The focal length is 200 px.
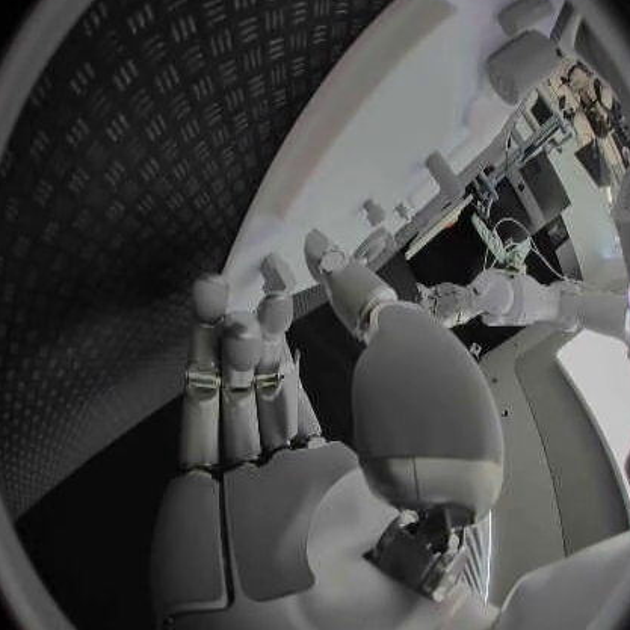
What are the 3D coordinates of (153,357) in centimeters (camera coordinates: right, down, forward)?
(-13.2, 2.6, 13.3)

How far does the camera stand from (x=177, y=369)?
183mm

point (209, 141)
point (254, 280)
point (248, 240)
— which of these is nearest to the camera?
point (209, 141)

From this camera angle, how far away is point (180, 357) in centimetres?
16.9

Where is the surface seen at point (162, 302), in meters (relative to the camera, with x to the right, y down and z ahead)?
(-0.089, -0.007, 0.099)

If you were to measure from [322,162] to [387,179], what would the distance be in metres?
0.073

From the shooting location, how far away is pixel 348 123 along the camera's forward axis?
6.6 centimetres

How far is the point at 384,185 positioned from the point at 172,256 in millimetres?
140

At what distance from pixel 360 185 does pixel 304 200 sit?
0.140ft

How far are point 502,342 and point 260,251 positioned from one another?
3.229 meters

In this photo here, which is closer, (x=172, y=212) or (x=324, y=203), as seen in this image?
(x=172, y=212)

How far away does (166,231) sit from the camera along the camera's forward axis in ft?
0.231

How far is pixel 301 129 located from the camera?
69 millimetres

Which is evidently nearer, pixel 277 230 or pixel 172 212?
pixel 172 212

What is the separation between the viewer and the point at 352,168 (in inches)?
3.71

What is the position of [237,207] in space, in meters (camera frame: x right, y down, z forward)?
(-0.037, -0.042, 0.089)

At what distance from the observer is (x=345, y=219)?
15.0 cm

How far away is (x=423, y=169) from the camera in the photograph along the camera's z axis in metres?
0.152

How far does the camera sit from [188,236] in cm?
8.1

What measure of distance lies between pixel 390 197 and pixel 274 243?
0.114m

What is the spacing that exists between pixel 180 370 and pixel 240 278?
13.6 cm

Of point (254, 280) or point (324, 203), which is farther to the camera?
point (254, 280)

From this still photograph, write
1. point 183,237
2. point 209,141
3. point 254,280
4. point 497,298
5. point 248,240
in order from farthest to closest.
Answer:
point 497,298
point 254,280
point 248,240
point 183,237
point 209,141
